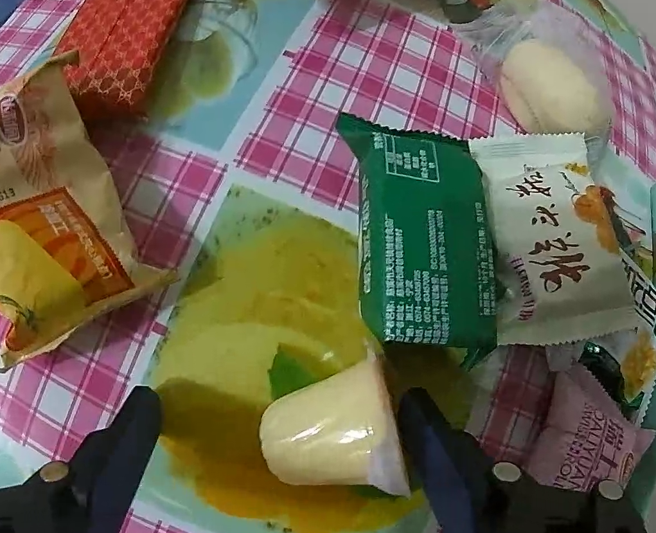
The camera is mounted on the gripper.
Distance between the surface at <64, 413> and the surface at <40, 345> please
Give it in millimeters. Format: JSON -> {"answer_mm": 29}
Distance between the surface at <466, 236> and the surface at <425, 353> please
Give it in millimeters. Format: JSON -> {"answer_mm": 43}
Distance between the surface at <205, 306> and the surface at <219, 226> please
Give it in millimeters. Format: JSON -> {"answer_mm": 27}
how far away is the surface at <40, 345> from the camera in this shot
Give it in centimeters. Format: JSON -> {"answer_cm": 9.1}
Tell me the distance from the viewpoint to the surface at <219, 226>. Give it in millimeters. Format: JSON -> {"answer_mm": 129}
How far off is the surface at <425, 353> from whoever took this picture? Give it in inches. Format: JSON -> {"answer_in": 5.3}
